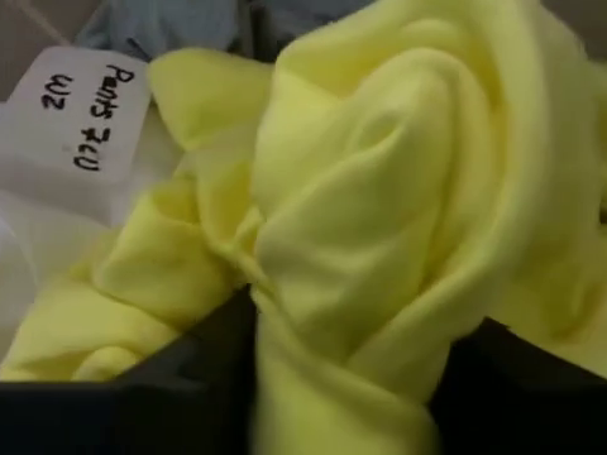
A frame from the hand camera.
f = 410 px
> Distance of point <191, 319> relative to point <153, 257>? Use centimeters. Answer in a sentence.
The distance separating point <153, 257> and point <191, 319> is roughly 1.8 cm.
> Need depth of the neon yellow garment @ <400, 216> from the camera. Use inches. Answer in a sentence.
From the viewpoint of this photo, the neon yellow garment @ <400, 216> is 2.7 in away.
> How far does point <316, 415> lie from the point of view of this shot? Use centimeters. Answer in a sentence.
In this image, the depth of point <316, 415> is roughly 7.0 cm.
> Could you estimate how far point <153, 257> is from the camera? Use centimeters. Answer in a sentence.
Point <153, 257> is at a depth of 10.3 cm.
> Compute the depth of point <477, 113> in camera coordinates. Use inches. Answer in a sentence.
Seen from the camera, point <477, 113> lies at a depth of 2.8 in.
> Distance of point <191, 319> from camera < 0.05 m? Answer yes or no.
No.
